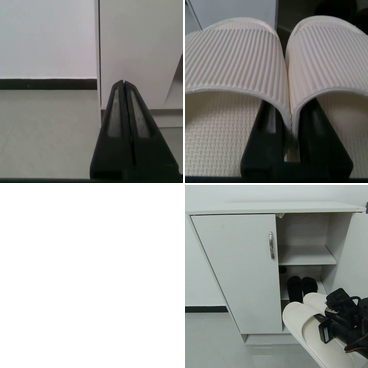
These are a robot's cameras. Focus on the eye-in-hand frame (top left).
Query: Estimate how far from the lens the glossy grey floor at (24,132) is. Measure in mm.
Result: Depth: 733 mm.
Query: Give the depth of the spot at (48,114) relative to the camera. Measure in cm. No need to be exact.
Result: 79 cm, roughly.
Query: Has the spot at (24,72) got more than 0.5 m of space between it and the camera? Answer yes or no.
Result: yes
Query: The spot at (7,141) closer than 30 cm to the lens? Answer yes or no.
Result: no
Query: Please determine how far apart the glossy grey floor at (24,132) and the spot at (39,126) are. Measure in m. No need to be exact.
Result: Roughly 0.06 m.
